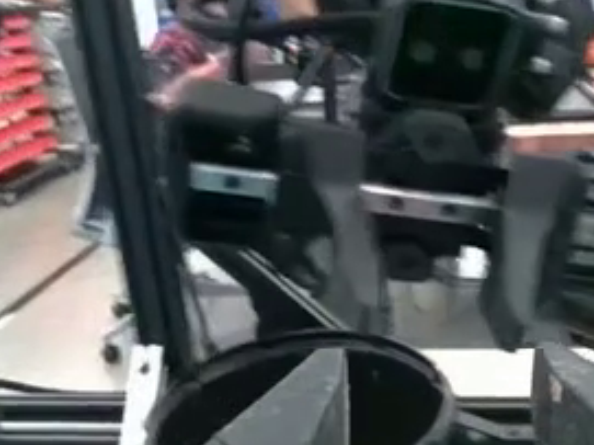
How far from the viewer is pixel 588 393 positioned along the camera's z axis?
0.272ft

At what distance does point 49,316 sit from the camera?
2.927 meters

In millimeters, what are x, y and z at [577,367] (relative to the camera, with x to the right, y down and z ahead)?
(38, 19, 93)

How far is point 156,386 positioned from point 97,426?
127 mm

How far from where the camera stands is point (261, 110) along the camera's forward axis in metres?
0.251

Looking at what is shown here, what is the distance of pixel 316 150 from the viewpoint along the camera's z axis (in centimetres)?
24.3

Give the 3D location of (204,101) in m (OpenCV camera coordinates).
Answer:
(-0.030, -0.040, 0.249)

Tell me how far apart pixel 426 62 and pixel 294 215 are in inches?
2.88

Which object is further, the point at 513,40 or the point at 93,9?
the point at 93,9

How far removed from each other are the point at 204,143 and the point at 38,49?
4.649 meters

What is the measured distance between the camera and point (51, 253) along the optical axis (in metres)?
3.656

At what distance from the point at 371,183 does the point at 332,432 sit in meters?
0.185

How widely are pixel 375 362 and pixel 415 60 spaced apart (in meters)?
0.249

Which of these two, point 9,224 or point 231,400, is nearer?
point 231,400

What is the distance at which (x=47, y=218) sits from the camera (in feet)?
14.099

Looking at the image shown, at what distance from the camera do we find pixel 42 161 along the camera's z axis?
4633 millimetres

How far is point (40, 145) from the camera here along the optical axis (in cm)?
461.1

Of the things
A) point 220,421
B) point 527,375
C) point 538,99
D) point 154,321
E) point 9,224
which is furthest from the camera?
point 9,224

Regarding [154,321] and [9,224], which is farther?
[9,224]

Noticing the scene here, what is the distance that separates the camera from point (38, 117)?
180.37 inches

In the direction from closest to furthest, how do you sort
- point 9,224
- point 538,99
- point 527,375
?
point 538,99
point 527,375
point 9,224

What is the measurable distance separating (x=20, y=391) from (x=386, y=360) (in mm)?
409

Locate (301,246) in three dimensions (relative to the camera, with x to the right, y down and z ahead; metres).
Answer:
(0.002, 0.009, 0.252)
